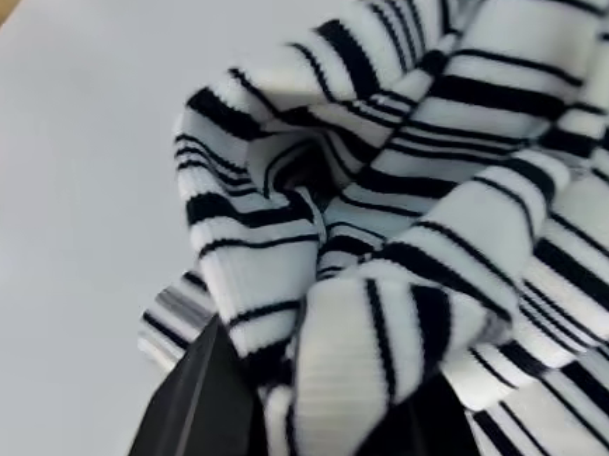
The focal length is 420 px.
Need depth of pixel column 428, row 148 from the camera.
3.8 in.
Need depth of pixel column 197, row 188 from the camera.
3.0 in.
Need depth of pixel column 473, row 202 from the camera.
2.8 in.
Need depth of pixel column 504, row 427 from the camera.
3.7 in.
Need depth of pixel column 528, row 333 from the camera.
3.6 in.
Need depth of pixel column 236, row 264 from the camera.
2.7 in.
